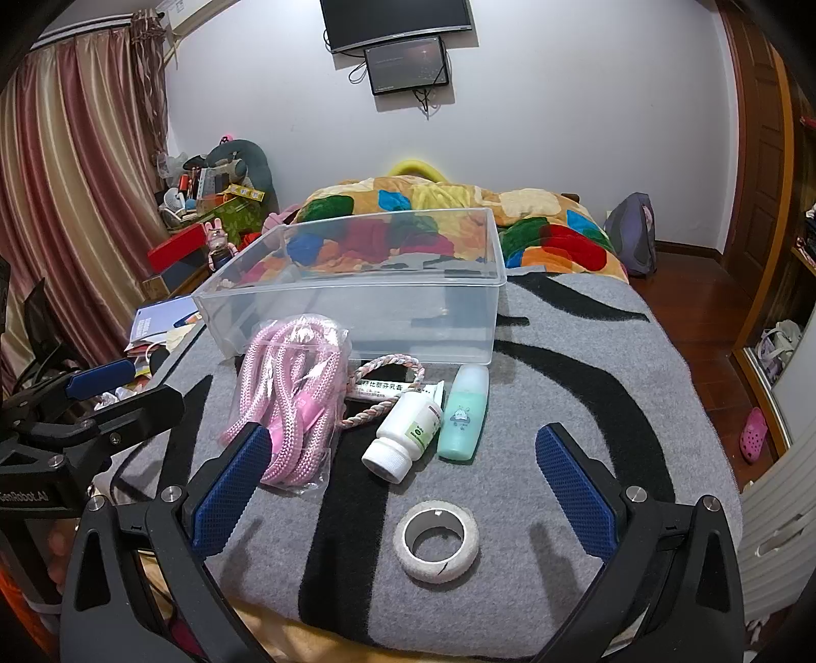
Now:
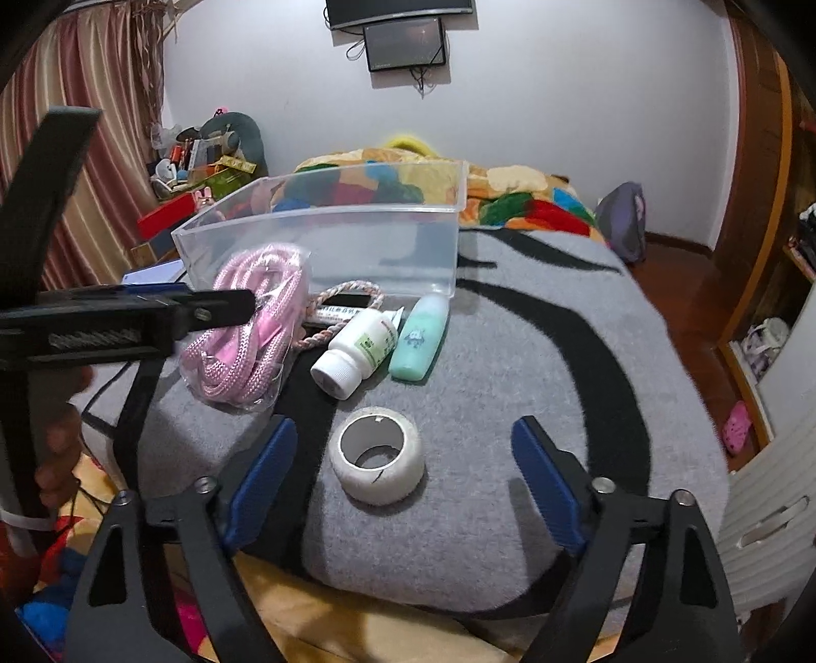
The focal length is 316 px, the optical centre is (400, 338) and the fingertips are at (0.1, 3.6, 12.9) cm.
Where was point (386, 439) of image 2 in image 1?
[441, 523]
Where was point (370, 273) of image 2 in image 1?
[403, 336]
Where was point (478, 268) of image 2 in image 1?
[511, 325]
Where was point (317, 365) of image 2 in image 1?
[368, 455]
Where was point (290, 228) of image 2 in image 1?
[321, 295]
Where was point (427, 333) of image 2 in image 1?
[472, 412]
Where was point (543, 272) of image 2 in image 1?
[574, 325]
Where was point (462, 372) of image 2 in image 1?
[505, 448]
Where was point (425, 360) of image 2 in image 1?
[472, 442]
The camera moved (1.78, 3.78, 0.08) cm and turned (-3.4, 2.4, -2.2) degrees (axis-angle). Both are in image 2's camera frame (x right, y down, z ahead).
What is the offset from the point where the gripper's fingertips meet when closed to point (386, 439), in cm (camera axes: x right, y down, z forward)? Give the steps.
In image 1: (441, 523)
Lens distortion: too large to triangulate
Depth ≈ 14.3 cm
Right of the camera ≈ -0.7 cm
Down from the camera ≈ 4.8 cm
From the fingertips = (right, down, depth) − fingertips = (-0.7, 4.8, 14.3) − (0.1, 3.6, 12.9) = (-0.8, 1.2, 1.4) cm
Between the fingers? maybe
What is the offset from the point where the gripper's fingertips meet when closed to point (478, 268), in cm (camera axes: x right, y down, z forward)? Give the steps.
In image 1: (511, 325)
Lens distortion: too large to triangulate
Depth ≈ 26.1 cm
Right of the camera ≈ 6.7 cm
Down from the camera ≈ -6.0 cm
From the fingertips = (right, down, depth) − fingertips = (6.7, -6.0, 26.1) − (0.1, 3.6, 12.9) = (6.6, -9.6, 13.2) cm
Between the fingers? no
